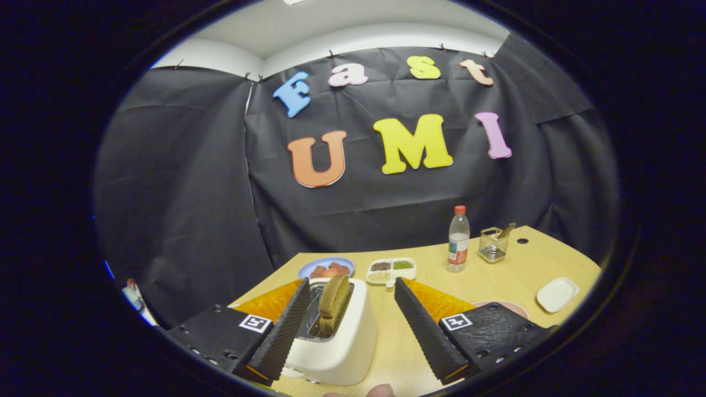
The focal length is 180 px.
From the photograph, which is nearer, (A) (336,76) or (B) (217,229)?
(B) (217,229)

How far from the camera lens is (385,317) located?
1.080 ft

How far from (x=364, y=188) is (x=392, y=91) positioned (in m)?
0.642

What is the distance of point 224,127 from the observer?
26.74 inches

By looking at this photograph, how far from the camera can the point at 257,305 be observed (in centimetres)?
7.9

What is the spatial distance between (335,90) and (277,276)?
1.107 m

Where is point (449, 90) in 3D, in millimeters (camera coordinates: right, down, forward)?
(520, -727, 714)

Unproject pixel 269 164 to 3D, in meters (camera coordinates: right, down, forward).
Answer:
(-0.474, -0.230, 0.853)

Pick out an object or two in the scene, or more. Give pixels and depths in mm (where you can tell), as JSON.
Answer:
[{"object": "light wooden table", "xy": [497, 282]}, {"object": "pinkish plate", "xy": [506, 304]}, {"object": "wire basket", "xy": [492, 244]}, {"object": "small white dish", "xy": [558, 294]}, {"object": "blue plate", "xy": [325, 263], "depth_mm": 669}, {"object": "white tray", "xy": [392, 270], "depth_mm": 550}]

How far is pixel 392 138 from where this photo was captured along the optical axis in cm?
81.6

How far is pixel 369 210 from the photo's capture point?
0.867 meters

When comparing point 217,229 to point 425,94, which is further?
point 425,94

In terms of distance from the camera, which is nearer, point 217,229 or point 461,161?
point 217,229

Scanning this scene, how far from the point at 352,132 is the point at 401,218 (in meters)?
0.552

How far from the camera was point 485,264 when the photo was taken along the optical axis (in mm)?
434

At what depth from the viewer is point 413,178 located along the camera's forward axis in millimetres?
829

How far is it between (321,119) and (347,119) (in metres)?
0.143

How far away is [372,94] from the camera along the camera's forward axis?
2.593 feet
